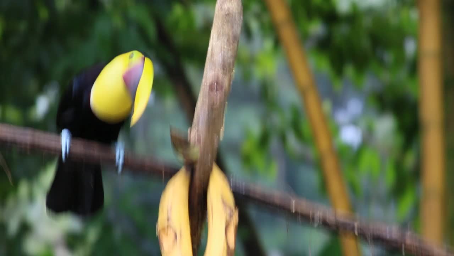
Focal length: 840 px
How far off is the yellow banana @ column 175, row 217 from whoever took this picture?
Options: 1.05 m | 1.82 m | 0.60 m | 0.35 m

1.05 m

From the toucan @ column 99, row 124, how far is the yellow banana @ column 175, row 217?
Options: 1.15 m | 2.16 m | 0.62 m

0.62 m

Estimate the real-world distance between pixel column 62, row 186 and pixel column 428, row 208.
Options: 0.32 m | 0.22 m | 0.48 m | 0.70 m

0.70 m

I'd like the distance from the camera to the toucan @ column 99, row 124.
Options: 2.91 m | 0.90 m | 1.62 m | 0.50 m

1.62 m

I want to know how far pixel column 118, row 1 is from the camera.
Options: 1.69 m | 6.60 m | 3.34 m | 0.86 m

1.69 m

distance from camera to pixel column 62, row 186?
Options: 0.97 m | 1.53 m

1.53 m

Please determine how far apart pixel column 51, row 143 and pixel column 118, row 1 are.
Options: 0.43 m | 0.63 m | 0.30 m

0.63 m

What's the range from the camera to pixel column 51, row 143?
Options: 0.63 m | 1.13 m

1.13 m

